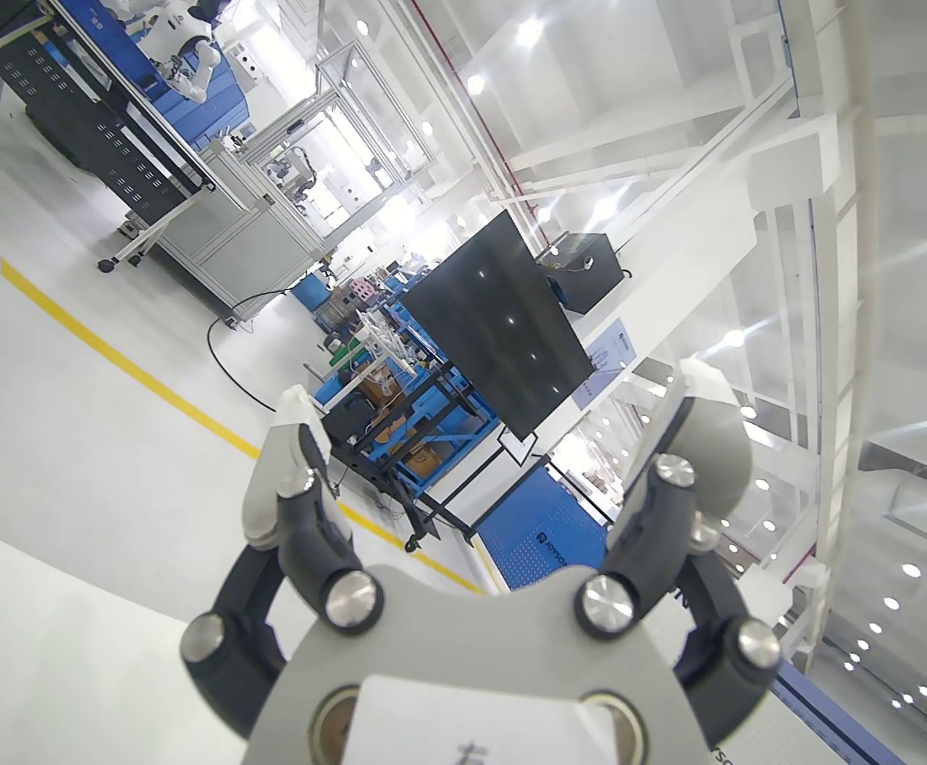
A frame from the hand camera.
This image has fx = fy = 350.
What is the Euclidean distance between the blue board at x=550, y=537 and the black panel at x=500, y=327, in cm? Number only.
197.6
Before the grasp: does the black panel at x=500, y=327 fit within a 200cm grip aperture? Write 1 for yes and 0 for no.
1
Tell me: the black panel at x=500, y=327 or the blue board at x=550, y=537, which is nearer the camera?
black panel
